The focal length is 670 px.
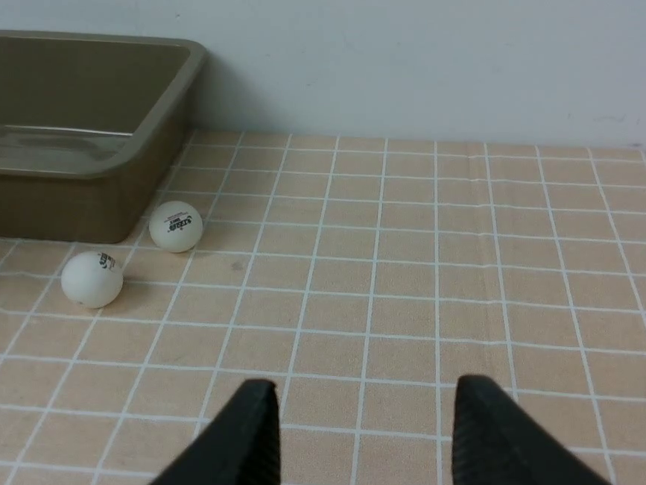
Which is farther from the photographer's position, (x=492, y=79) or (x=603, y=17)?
(x=492, y=79)

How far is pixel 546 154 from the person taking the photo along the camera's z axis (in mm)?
635

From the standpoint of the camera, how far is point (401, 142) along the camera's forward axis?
2.163 ft

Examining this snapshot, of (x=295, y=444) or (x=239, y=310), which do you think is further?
(x=239, y=310)

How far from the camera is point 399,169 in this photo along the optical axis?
2.038 feet

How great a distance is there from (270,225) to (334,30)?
0.616ft

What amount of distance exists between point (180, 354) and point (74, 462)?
0.303 feet

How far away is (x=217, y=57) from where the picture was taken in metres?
0.64

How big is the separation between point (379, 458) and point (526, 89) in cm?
38.2

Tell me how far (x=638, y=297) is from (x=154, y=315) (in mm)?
347

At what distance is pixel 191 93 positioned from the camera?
2.125ft

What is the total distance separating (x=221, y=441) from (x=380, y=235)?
459 millimetres

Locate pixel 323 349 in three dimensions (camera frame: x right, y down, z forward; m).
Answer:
(0.000, 0.072, 0.453)

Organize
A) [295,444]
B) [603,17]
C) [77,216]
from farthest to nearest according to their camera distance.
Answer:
[603,17]
[77,216]
[295,444]

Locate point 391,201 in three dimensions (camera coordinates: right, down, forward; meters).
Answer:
(0.059, -0.035, 0.583)

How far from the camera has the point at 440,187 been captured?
23.52 inches

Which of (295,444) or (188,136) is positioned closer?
(295,444)

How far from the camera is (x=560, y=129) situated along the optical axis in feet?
2.09

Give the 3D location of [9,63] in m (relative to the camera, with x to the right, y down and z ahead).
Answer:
(-0.295, -0.169, 0.652)

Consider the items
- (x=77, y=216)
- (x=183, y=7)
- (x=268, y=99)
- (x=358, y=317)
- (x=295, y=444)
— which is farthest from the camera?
(x=268, y=99)

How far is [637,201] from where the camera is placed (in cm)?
57.3

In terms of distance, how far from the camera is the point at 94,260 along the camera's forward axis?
0.47m

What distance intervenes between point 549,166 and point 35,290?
17.63 inches
